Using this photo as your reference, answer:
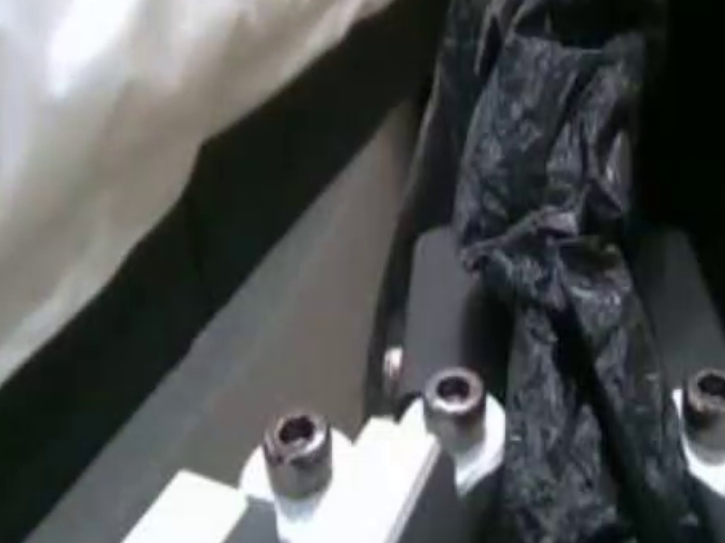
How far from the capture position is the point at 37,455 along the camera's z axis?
464mm

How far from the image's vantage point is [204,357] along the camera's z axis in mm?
592

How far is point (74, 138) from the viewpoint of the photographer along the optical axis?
15.98 inches

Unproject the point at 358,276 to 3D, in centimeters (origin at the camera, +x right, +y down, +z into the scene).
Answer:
(-0.1, 0.3, 82.7)

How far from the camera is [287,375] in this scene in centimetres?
67.0

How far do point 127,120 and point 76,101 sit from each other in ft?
0.119

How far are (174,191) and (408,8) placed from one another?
1.400 feet

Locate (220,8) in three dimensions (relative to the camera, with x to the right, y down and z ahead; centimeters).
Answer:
(-8.6, -12.3, 49.8)

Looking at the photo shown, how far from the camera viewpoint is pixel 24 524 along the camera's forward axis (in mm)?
461

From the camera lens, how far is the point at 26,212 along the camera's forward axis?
39.0 centimetres

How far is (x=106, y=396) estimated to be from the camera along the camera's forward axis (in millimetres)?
511

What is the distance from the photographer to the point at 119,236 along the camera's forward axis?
46.9 centimetres

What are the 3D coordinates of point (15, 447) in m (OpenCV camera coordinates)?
(-0.180, 0.069, 0.447)

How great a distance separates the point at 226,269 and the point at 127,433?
130 mm

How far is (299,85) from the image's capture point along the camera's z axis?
2.250ft
